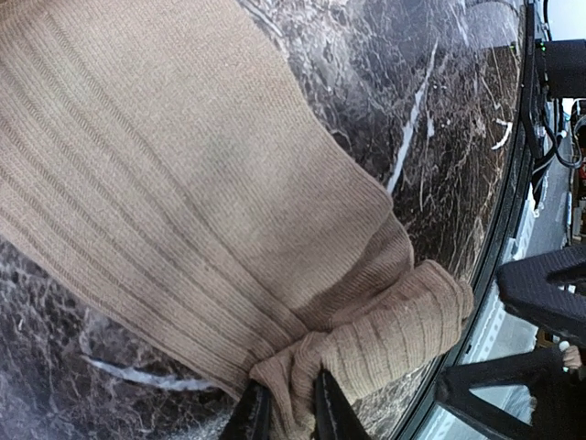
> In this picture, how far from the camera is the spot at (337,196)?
Approximately 9.3 centimetres.
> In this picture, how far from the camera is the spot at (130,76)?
Approximately 6.1 centimetres.
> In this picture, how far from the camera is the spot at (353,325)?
Approximately 8.9 centimetres.
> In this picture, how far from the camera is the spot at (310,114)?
Approximately 8.7 centimetres.
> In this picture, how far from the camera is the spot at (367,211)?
Approximately 9.8 centimetres.
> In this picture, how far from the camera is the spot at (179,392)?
Approximately 8.0 centimetres.
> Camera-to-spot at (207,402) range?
Approximately 8.6 centimetres.
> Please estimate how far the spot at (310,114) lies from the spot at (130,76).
Approximately 5.0 centimetres.
